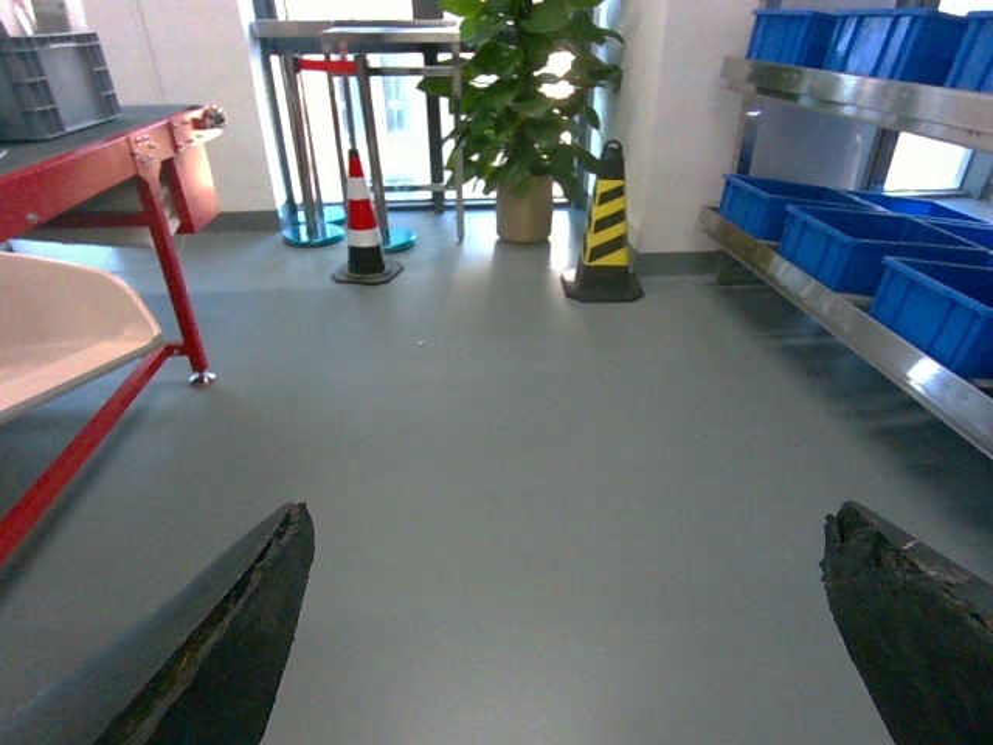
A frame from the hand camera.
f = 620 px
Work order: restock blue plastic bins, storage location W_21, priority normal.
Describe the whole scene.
A smooth grey floor stretches between a red-framed table on the left and metal shelves of blue plastic bins on the right. At the back, two striped safety cones stand near a leafy potted plant and a tall metal-legged table in front of bright windows. Two dark gripper fingers reach in from the lower corners.

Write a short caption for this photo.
Indoor workspace with an open grey floor

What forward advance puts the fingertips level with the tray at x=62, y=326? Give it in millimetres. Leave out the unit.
178

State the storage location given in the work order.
W_21

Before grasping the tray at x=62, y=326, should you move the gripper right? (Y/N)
N.

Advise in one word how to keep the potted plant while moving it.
Upright

